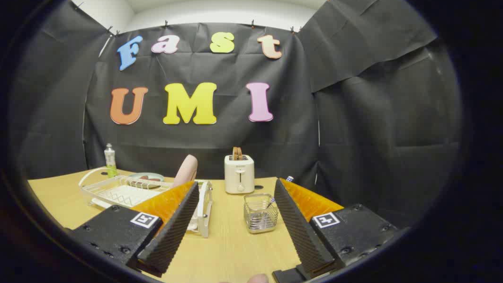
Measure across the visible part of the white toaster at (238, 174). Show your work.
Actual size ≈ 12.1 cm
Endpoints: (224, 174), (254, 174)
Size in the image = 254 - 224 = 30 px
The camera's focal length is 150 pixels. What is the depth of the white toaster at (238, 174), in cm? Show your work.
Distance = focal length · actual size / size in the image = 150 · 12.1 / 30 = 60.5 cm
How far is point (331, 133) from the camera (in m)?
0.867
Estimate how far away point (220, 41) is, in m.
1.055
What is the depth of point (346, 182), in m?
0.667
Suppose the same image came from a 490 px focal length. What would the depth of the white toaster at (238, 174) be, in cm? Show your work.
Distance = focal length · actual size / size in the image = 490 · 12.1 / 30 = 197.6 cm
